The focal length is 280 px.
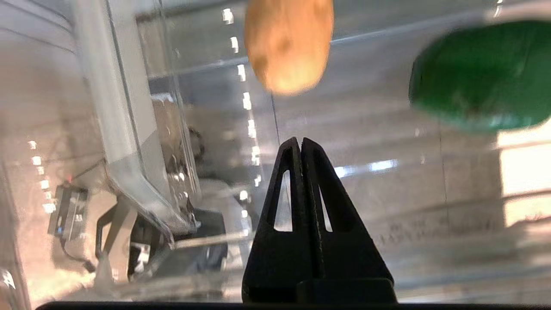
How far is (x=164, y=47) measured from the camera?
28.6cm

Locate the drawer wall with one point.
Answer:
[128, 128]

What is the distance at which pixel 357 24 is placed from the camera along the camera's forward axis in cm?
27.1

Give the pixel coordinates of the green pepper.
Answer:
(481,73)

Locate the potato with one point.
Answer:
(288, 43)
